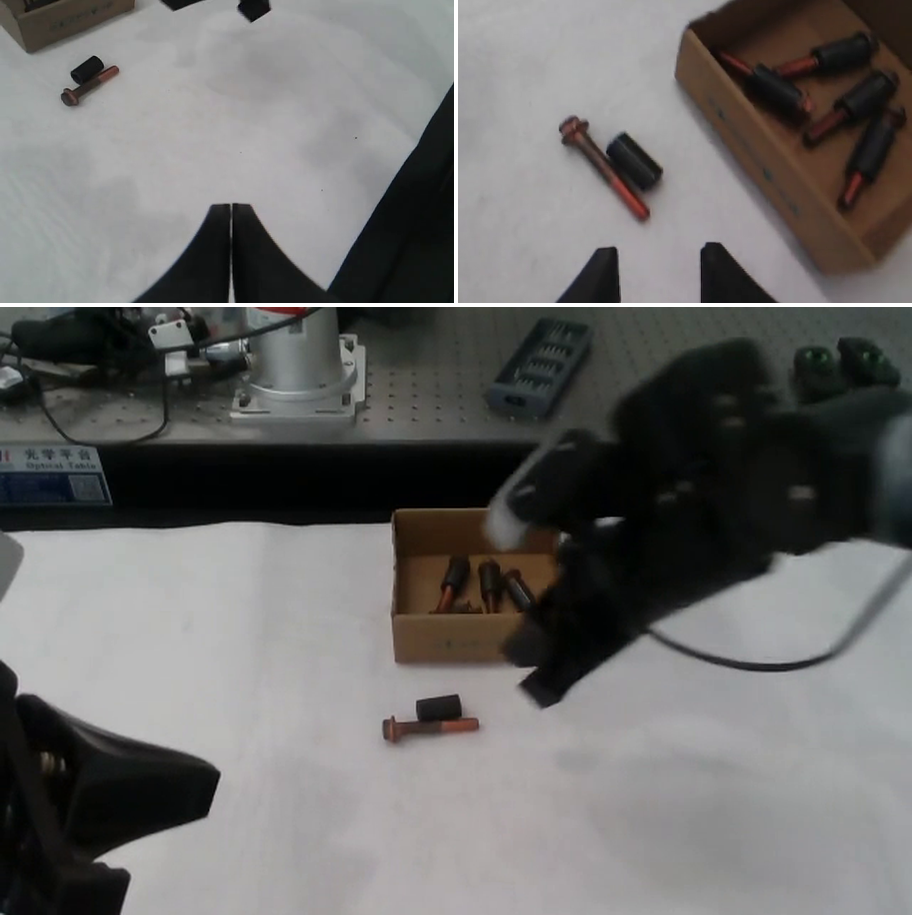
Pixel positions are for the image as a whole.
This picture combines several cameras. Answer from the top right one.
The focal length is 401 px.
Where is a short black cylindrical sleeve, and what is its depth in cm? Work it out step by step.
Pixel: (634, 160)
Edge pixels: (612, 140), (657, 185)
Size in pixels = sqrt((657 - 612)**2 + (185 - 140)**2) = 64 px
Physical size ~ 3.7 cm
Distance = focal length * physical size / size in pixels = 401 * 3.7 / 64 = 23.2 cm
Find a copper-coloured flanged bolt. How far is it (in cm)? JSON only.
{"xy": [606, 170], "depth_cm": 23.8}
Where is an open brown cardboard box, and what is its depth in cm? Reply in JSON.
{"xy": [756, 171], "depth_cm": 23.8}
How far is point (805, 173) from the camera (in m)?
0.198
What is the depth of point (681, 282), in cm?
23.0
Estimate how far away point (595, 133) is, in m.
0.256
